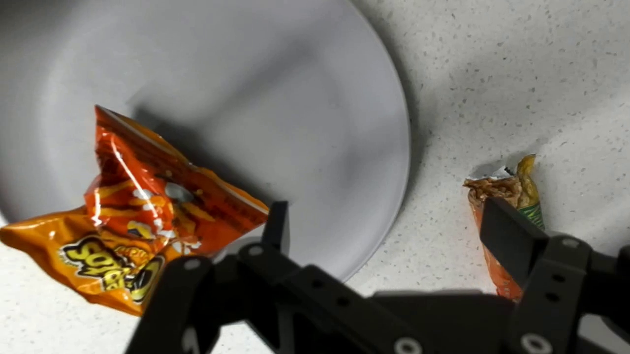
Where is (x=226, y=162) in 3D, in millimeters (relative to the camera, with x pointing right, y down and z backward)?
(-60, -9, -239)

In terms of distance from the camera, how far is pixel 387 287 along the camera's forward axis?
29.4 cm

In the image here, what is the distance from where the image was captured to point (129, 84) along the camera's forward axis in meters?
0.21

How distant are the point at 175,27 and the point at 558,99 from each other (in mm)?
240

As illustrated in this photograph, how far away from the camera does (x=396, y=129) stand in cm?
23.1

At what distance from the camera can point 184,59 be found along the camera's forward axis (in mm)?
209

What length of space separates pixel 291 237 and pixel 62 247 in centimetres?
14.0

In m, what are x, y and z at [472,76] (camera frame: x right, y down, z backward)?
(0.096, -0.063, -0.225)

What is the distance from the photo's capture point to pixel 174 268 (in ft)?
0.35

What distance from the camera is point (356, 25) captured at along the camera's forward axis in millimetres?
205

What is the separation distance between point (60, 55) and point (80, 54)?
11 millimetres

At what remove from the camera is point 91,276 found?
0.693 ft

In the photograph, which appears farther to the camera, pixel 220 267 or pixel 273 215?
pixel 273 215

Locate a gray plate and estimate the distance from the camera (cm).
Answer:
(334,99), 22.4 cm

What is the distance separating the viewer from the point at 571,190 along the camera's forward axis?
0.26m

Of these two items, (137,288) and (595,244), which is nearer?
(137,288)

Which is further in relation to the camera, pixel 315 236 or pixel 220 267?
pixel 315 236

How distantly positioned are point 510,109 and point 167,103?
21.7 cm
